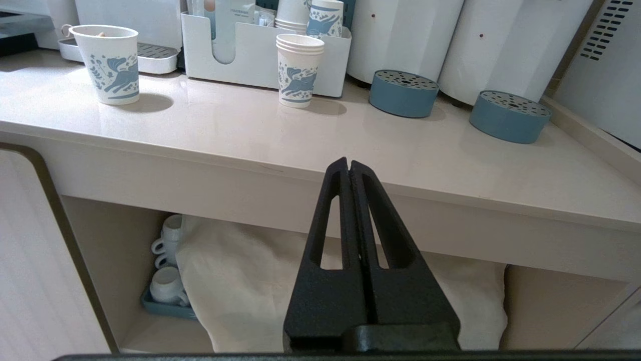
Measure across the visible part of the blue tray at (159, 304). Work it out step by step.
Physical size ~ 11.5 cm
Edges: (141, 296), (189, 318)
Apparent size = sqrt((189 - 141)**2 + (318 - 296)**2) = 53 px
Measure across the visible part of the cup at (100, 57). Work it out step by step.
Physical size ~ 10.3 cm
Edges: (100, 25), (101, 101)
Apparent size = sqrt((101 - 100)**2 + (101 - 25)**2) = 76 px
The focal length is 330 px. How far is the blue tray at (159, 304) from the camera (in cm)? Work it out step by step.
Distance from the camera = focal length * physical size / apparent size = 330 * 11.5 / 53 = 71.6 cm
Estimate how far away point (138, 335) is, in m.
0.69
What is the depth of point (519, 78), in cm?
59.4
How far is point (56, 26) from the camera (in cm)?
57.3
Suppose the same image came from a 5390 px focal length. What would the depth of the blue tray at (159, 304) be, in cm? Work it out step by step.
Distance from the camera = focal length * physical size / apparent size = 5390 * 11.5 / 53 = 1169.5 cm
